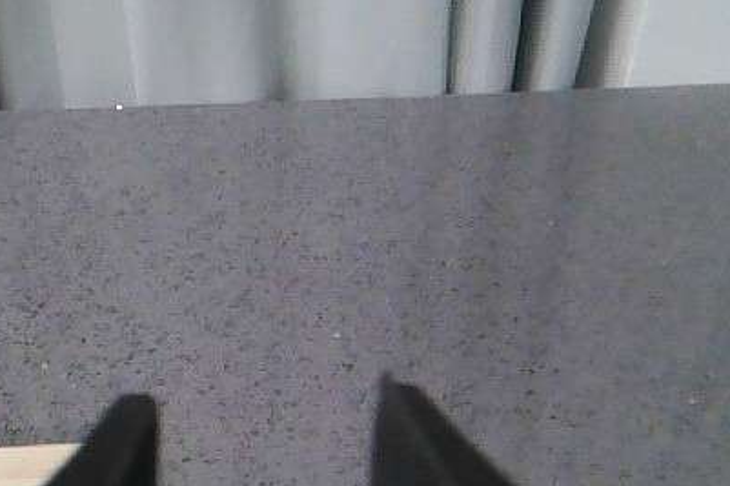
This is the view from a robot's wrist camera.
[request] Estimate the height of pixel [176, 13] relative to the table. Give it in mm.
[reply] 73 millimetres.
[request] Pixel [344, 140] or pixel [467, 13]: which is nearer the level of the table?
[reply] Pixel [344, 140].
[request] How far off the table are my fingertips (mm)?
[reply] 245 millimetres.
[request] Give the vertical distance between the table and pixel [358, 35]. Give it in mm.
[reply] 46 millimetres.
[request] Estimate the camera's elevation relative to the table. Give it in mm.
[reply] 342 millimetres.
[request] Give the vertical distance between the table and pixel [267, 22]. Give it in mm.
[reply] 57 millimetres.
